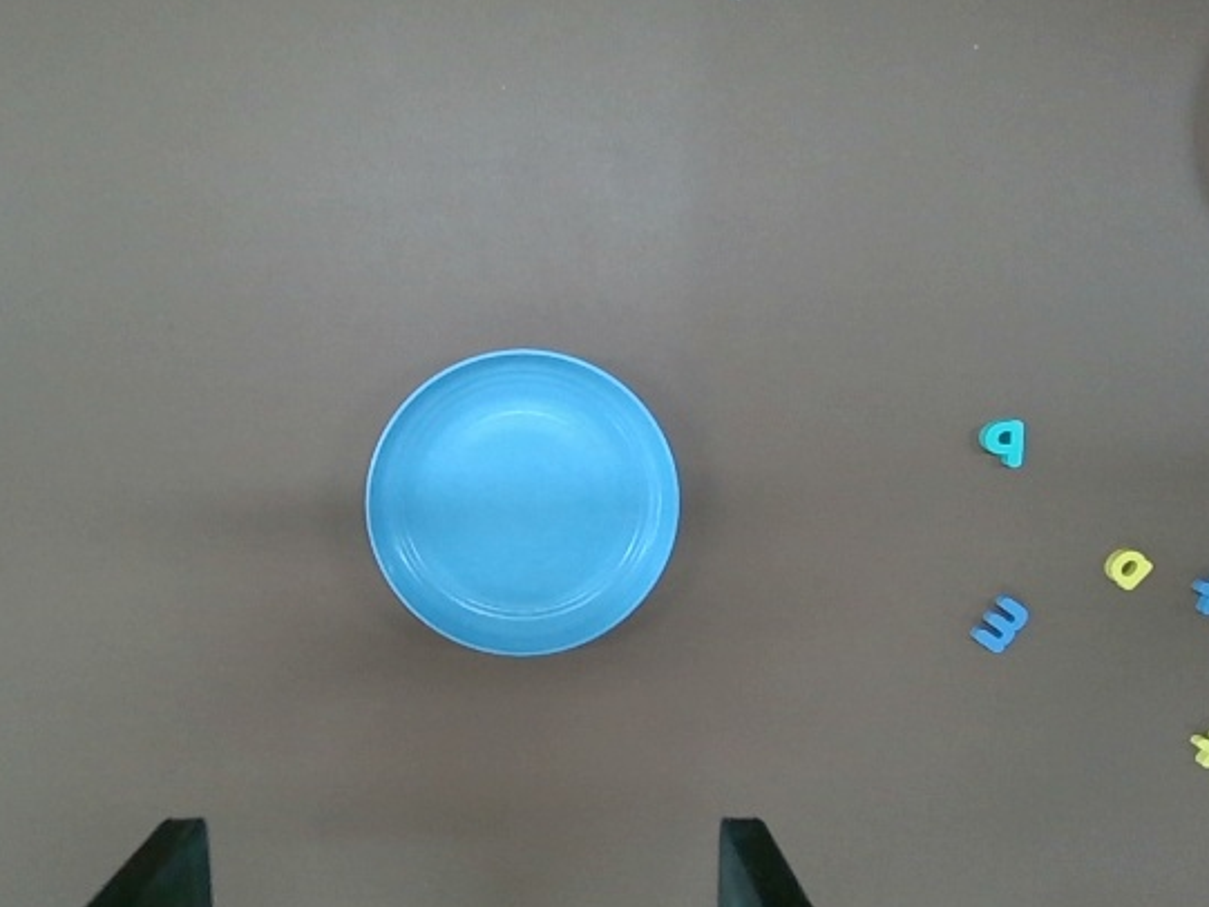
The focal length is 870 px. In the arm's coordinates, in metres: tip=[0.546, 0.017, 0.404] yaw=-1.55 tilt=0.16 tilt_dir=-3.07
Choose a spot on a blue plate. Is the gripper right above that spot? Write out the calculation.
Blue plate: pixel (521, 490)
Going straight down, the gripper lands at: (499, 453)
Gap right in the image ≈ 0.015 m
Gap up in the image ≈ -0.023 m
Image right, in the arm's axes = (cos(yaw), sin(yaw)) = (cos(-1.55), sin(-1.55)) = (0.021, -1.000)
Image up, in the arm's axes = (-sin(yaw), cos(yaw)) = (1.000, 0.021)
Move = gap right × image right + gap up × image up = 0.015 × (0.021, -1.000) + (-0.023) × (1.000, 0.021) = (-0.023, -0.015) m
New position = tip + move = (0.546, 0.017) + (-0.023, -0.015) = (0.523, 0.002) m
Length of the move = √((-0.023)² + (-0.015)²) = 0.027 m
Lined up (within 0.02 m)? 0.027 ≥ 0.02, so no
